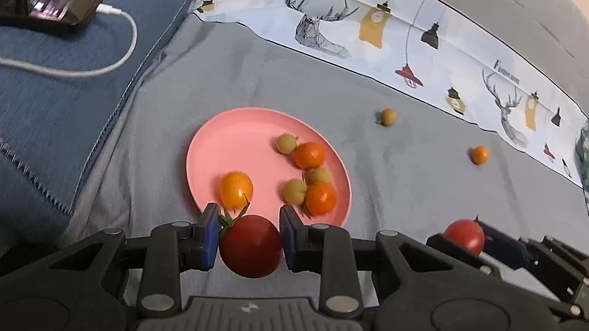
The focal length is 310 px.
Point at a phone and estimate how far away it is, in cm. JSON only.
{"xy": [57, 6], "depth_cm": 21.7}
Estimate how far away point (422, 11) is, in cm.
62.8
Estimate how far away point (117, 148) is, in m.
0.31
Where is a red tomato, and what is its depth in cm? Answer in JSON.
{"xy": [465, 233], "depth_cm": 15.3}
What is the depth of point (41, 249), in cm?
20.9
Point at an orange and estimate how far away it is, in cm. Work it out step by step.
Position in the image: (322, 196)
Endpoints: (320, 182), (320, 215)
Apparent size = 215 - 182 = 33 px
Physical size: about 3.7 cm
Distance = focal length * physical size / apparent size = 310 * 3.7 / 33 = 34.8 cm
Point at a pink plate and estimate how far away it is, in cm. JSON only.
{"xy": [237, 139], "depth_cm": 38.6}
